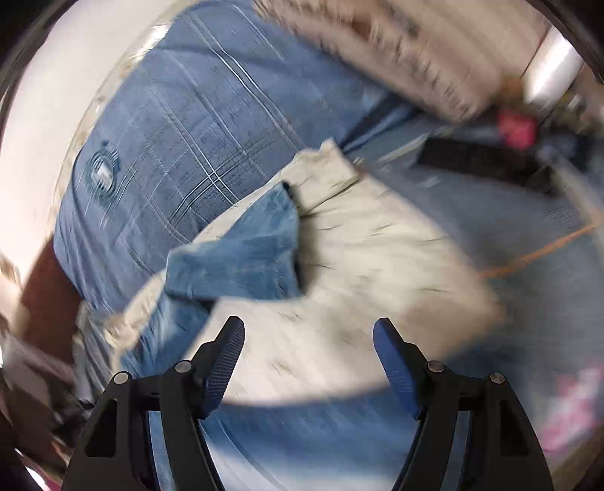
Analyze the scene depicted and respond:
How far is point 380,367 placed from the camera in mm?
162

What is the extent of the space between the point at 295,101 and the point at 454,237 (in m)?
0.306

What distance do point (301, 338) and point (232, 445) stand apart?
0.153 m

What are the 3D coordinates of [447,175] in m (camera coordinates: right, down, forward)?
(0.157, -0.091, 0.212)

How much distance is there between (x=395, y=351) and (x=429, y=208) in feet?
0.550

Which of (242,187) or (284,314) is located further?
(242,187)

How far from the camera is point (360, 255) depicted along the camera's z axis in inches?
8.78

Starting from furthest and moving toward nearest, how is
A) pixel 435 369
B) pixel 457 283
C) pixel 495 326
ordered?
pixel 457 283 > pixel 495 326 > pixel 435 369

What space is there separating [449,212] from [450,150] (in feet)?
0.345

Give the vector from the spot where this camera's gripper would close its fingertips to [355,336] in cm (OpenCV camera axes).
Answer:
(4.1, 3.1, 5.7)

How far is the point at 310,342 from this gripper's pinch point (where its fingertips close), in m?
0.088

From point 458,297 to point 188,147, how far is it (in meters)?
0.454

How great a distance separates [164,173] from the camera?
1.231 ft

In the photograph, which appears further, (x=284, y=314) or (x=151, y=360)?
(x=151, y=360)

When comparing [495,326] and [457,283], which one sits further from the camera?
[457,283]

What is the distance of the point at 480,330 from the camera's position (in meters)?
0.132

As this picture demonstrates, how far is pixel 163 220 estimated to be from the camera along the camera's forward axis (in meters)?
0.427

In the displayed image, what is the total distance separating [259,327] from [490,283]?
0.764 feet

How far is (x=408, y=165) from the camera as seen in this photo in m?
0.250

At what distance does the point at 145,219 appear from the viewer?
0.424 m

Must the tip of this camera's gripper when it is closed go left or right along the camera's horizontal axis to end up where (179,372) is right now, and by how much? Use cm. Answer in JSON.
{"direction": "left", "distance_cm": 4.9}

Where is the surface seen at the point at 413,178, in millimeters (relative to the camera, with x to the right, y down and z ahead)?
(122, -89, 234)

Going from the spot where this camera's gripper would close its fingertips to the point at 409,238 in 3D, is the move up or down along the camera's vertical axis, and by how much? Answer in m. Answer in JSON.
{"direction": "up", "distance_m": 0.054}

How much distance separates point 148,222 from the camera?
1.406ft

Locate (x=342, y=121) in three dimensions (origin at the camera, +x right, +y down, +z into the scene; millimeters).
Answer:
(60, -220, 326)

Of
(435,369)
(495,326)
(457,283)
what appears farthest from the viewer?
(457,283)

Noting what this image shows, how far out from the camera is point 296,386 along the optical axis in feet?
0.624
